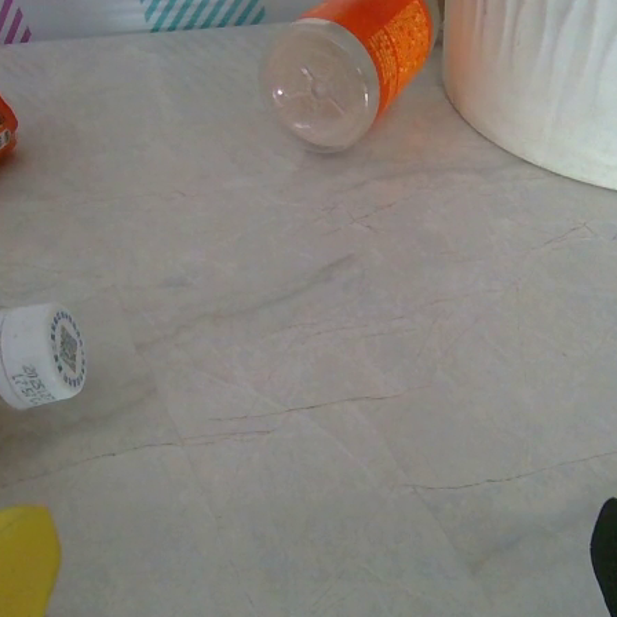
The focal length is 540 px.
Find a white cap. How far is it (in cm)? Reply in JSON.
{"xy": [35, 346], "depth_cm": 15.1}
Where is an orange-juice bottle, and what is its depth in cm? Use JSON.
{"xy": [349, 55], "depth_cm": 22.8}
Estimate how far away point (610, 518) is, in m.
0.089
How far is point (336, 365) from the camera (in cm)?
19.4
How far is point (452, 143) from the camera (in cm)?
27.4
